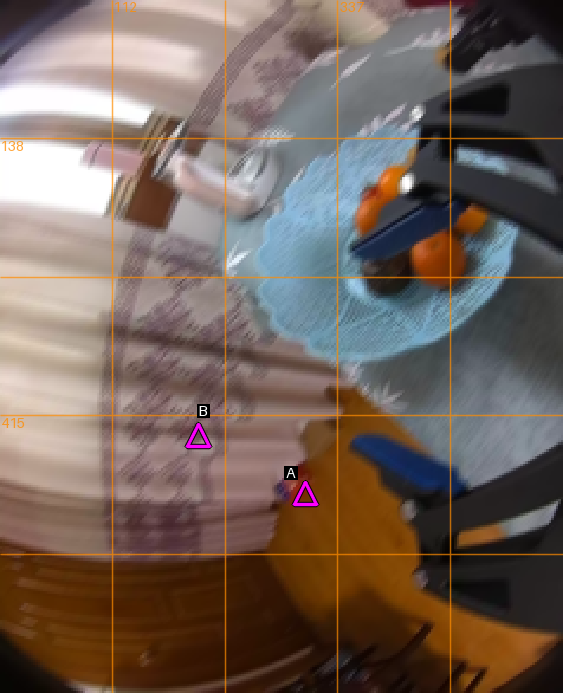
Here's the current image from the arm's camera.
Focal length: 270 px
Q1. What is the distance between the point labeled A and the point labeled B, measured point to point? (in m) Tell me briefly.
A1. Close to 0.650m.

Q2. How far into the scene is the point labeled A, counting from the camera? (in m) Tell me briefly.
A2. Looks like 1.167m.

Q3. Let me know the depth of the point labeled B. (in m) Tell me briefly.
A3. Around 0.848m.

